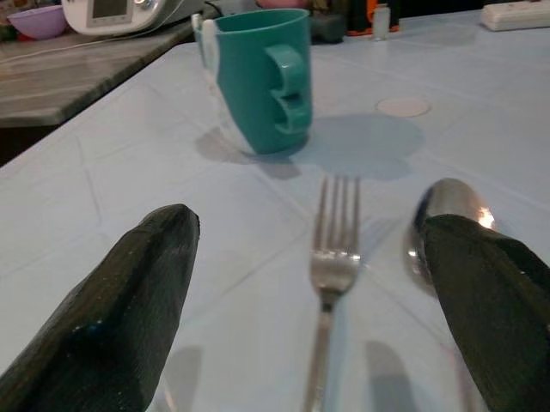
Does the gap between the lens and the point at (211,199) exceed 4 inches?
Yes

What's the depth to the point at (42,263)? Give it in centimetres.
Looks like 21.2 centimetres.

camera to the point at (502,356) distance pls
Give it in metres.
Roughly 0.068 metres from the viewpoint.

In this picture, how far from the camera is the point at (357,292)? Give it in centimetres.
Its depth is about 16.7 centimetres.

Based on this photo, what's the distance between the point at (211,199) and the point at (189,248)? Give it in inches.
Just about 5.9 inches.

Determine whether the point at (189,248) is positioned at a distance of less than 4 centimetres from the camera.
No

